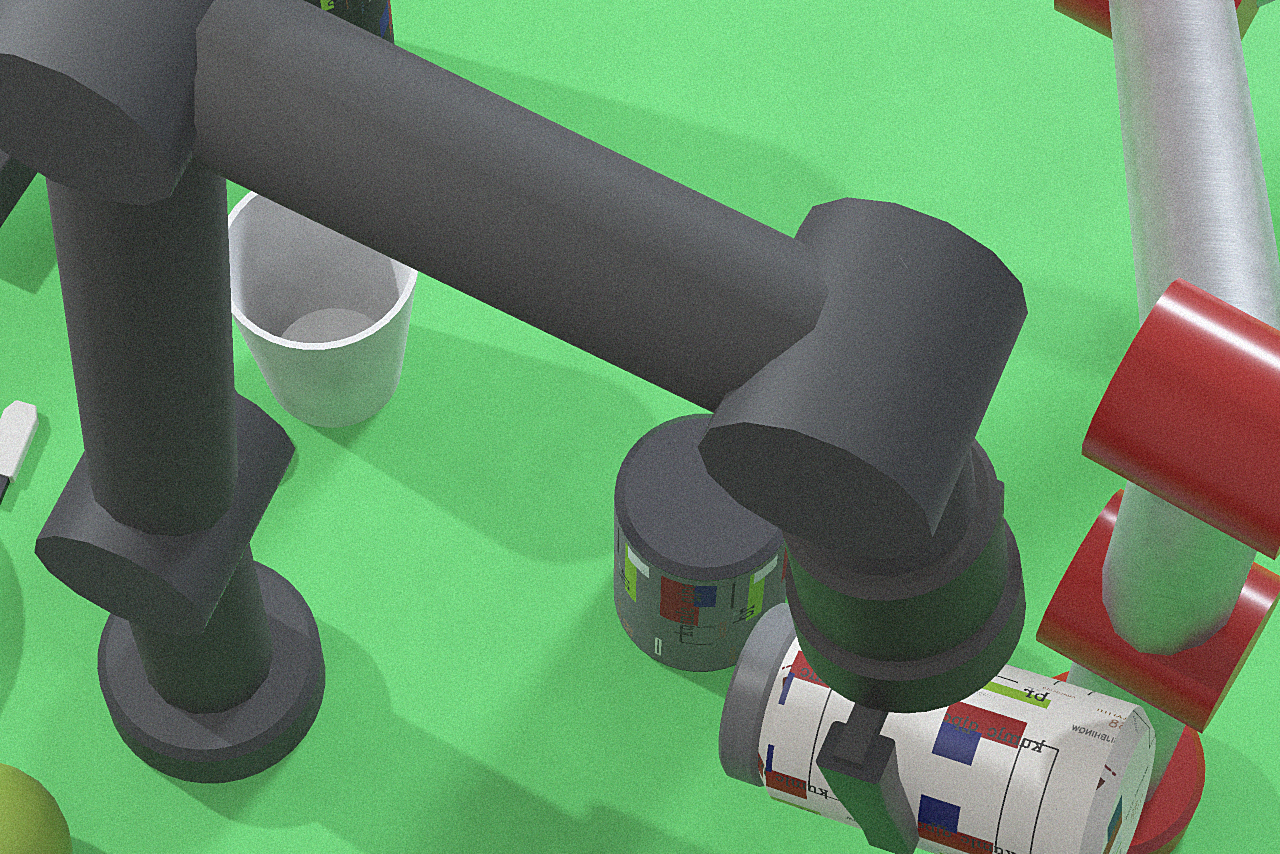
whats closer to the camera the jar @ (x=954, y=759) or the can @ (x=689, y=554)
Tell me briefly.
Looks like the jar.

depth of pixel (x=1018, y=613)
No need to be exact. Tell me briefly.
1.1 meters.

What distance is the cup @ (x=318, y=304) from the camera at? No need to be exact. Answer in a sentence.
It's roughly 1.6 meters from the lens.

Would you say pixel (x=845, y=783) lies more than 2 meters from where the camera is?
No.

